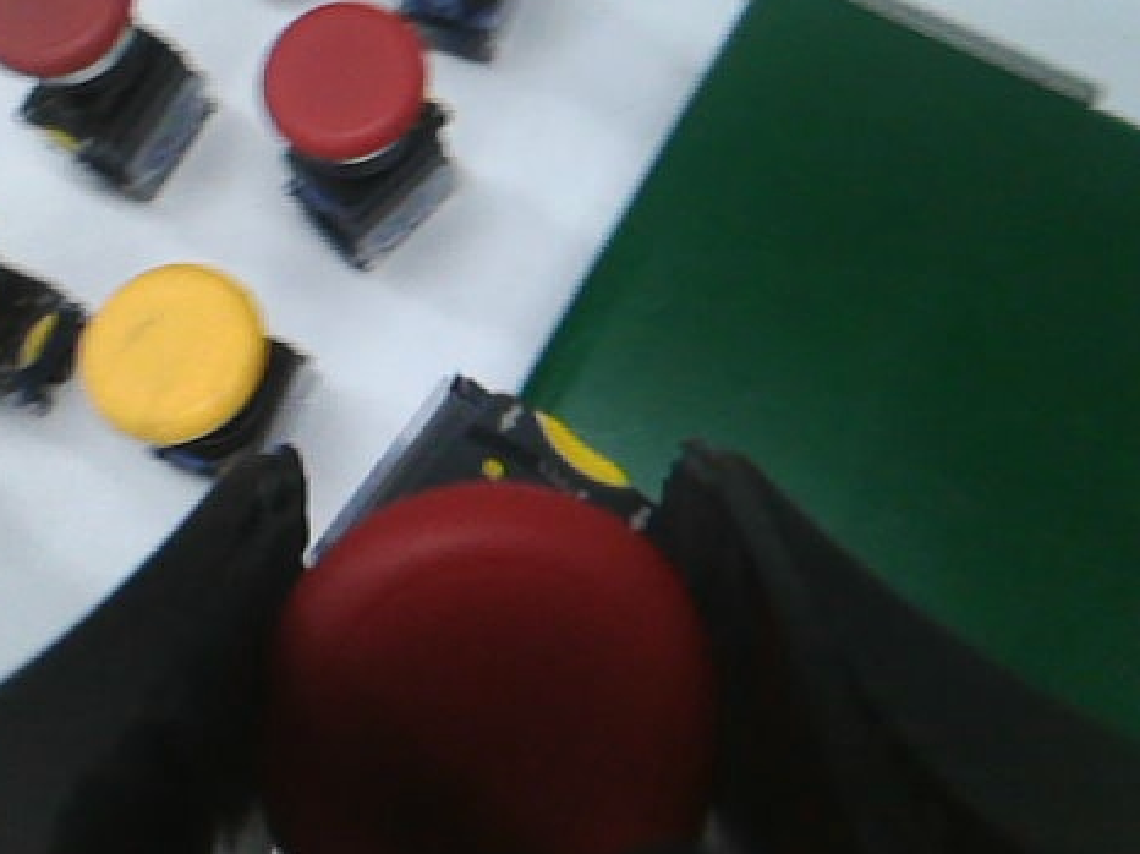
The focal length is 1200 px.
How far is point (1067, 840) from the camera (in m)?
0.060
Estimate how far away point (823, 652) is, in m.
0.082
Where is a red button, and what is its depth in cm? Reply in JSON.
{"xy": [343, 69], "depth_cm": 26.7}
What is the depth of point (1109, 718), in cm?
22.6
